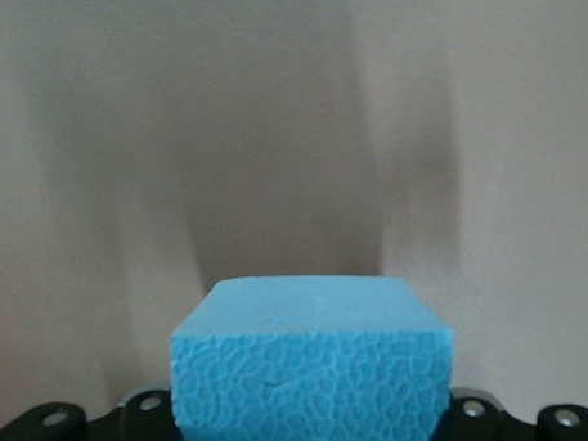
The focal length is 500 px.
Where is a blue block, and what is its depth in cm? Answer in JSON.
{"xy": [310, 381], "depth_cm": 10.3}
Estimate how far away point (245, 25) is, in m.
0.166
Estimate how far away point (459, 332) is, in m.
0.187
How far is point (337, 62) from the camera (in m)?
0.169
